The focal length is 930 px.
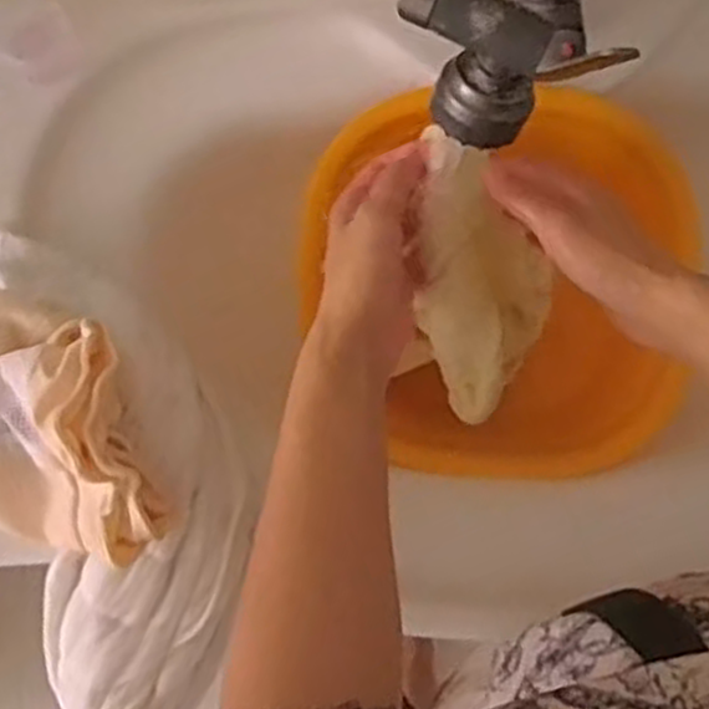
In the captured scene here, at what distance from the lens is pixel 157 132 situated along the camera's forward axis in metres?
0.704

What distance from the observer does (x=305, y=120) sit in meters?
0.741

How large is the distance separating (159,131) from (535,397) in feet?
1.153

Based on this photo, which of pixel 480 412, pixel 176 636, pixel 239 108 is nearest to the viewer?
pixel 176 636

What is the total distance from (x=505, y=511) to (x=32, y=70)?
51.9 centimetres

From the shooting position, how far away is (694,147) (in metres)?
0.704

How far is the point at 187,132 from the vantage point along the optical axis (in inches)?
28.12

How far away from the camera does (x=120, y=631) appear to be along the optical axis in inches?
21.88

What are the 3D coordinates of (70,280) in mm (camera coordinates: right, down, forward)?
(-190, -50, 616)

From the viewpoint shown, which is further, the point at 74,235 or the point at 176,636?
the point at 74,235

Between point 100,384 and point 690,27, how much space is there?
0.508 meters

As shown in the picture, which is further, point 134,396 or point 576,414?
point 576,414

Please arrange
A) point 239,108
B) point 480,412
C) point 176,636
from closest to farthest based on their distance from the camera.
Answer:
point 176,636
point 480,412
point 239,108

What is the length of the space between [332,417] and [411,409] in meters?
0.242

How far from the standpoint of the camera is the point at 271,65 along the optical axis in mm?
717

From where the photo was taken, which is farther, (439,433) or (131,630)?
(439,433)

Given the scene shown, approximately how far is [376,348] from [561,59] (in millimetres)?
257

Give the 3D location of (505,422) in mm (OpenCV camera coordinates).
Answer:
(112, 49, 701)

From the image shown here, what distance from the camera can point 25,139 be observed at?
2.177 ft

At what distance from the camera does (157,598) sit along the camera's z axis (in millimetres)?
555

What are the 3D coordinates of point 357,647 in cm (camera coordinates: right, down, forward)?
(0.1, 12.5, 41.8)

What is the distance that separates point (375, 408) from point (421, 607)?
0.344 metres

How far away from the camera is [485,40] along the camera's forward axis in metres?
0.396
